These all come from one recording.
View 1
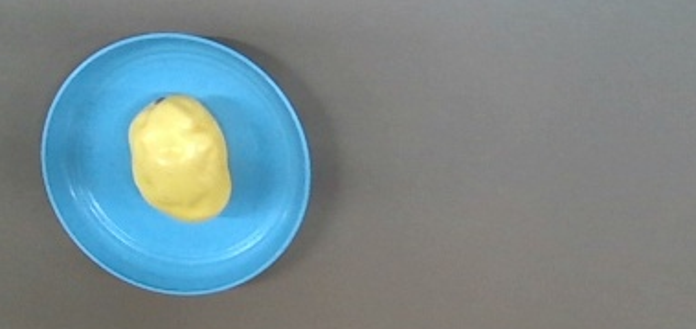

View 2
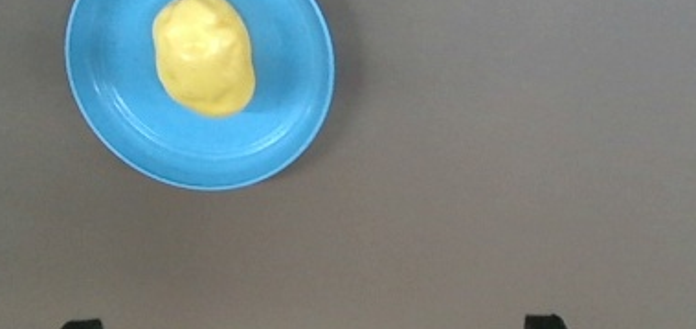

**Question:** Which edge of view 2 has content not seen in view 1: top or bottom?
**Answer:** bottom

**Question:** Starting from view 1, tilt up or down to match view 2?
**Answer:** down

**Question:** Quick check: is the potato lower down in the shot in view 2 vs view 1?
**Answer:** no

